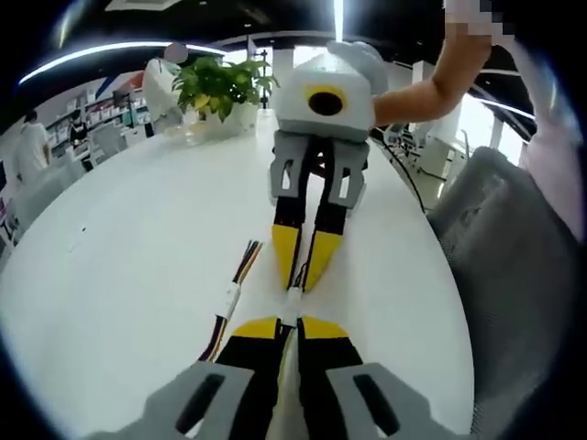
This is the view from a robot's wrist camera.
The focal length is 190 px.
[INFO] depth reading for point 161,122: 100.1 centimeters
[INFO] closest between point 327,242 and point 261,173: Point 327,242
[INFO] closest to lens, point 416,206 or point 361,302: Point 361,302
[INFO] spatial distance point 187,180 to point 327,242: 32.3 centimeters
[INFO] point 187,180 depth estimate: 34.2 centimeters
